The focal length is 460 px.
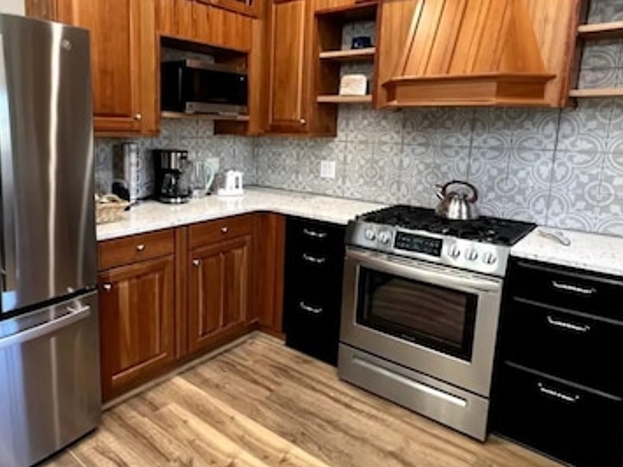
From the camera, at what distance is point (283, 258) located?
2.97m

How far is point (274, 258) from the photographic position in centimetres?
300

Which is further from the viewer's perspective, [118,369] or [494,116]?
[494,116]

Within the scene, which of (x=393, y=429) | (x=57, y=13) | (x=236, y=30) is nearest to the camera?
(x=57, y=13)

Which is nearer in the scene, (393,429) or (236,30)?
(393,429)

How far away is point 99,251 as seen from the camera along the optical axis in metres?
2.02

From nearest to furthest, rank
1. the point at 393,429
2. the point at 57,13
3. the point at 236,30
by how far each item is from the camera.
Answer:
the point at 57,13 < the point at 393,429 < the point at 236,30

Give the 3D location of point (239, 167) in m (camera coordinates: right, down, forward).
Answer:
(-0.61, -0.54, 3.66)

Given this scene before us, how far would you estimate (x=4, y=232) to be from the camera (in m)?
1.54

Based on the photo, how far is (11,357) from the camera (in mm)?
1655

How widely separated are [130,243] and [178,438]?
37.0 inches

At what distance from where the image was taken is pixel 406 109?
3019 millimetres

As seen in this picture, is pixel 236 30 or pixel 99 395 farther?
pixel 236 30

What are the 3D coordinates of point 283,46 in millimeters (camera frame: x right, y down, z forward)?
(-212, -1284, 3061)

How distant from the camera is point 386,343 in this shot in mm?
2589

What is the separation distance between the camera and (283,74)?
122 inches

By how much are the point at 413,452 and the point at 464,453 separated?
0.23 meters

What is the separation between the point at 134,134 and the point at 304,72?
4.04 ft

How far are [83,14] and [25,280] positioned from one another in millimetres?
1329

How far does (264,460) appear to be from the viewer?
2.10 meters

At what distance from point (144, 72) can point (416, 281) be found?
183 centimetres

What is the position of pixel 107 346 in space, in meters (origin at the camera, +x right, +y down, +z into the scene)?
(-1.02, 0.56, 2.18)

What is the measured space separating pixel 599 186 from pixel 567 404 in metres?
1.07
